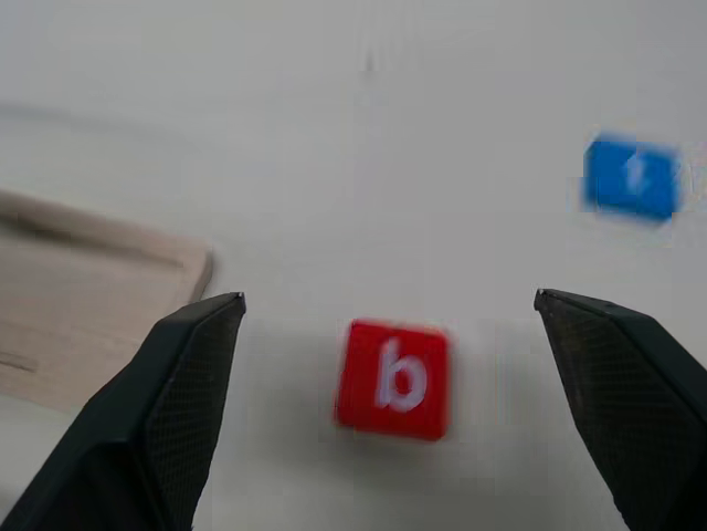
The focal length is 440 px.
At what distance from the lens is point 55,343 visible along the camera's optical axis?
0.438ft

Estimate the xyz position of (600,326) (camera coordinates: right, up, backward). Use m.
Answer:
(0.046, -0.011, -0.079)

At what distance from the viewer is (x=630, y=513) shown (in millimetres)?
70

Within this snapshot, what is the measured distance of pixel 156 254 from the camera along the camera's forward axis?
14.8 cm

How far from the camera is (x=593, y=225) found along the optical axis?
6.63 inches

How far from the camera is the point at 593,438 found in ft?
0.264

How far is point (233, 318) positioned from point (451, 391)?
0.240 feet

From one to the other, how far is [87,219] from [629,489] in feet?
0.550

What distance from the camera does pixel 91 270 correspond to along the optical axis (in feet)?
0.474

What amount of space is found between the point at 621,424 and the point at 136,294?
136 millimetres

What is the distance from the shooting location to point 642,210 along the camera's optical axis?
0.561ft

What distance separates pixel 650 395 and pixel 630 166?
0.469ft

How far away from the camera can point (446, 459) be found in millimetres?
123

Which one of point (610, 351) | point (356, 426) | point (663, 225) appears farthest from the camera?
point (663, 225)

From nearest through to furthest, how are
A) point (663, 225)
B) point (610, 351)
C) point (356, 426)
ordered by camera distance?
point (610, 351)
point (356, 426)
point (663, 225)

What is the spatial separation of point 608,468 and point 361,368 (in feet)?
0.217

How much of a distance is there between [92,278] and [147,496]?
10.5cm

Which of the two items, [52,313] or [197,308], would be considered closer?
[197,308]

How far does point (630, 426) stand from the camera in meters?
0.070

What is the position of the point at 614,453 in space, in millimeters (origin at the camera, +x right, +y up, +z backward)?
(45, -32, -74)

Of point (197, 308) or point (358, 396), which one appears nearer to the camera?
point (197, 308)

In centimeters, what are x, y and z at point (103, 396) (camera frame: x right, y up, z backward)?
(-3.5, -1.9, -6.2)

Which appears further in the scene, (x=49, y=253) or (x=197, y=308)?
(x=49, y=253)
